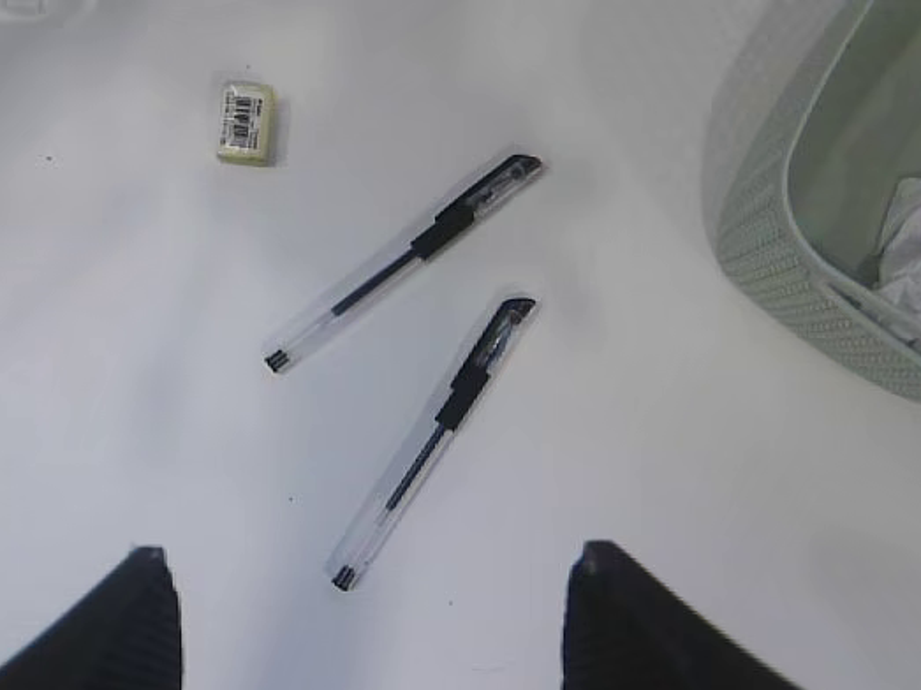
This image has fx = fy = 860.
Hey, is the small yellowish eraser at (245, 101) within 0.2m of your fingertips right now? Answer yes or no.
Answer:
no
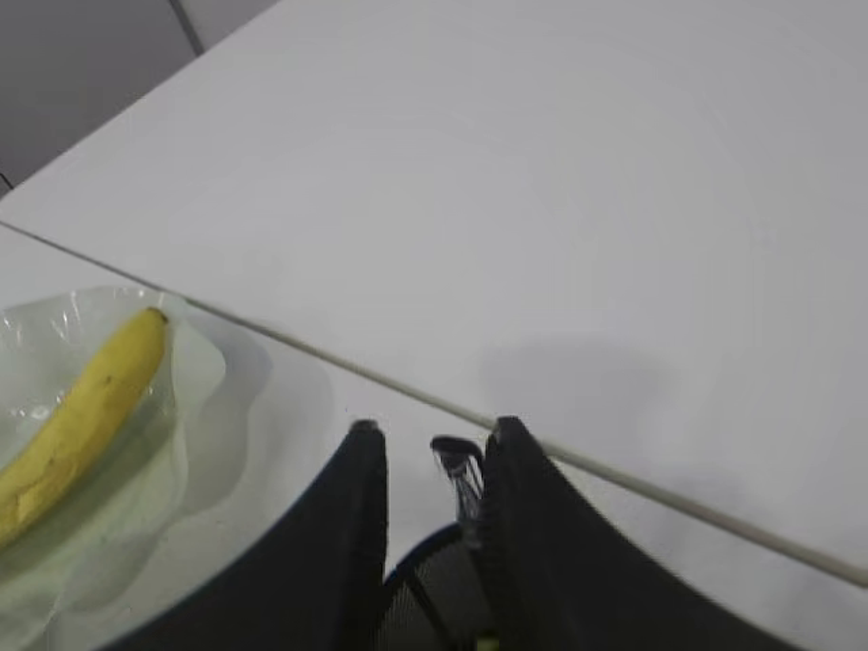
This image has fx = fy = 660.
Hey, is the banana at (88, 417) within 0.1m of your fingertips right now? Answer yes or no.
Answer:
no
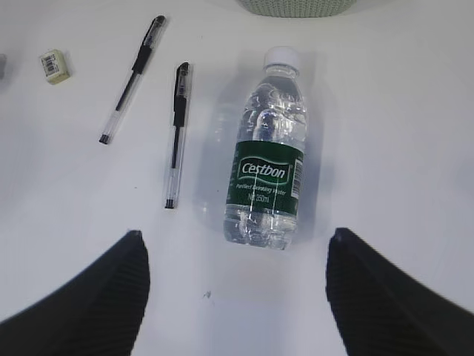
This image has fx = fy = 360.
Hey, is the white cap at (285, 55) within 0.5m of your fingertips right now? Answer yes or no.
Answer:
yes
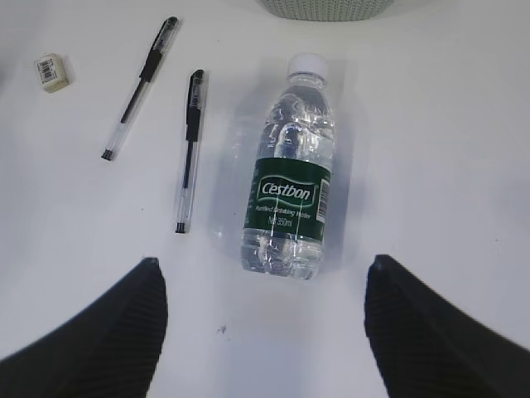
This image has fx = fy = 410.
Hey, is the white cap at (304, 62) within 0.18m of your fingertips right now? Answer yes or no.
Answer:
no
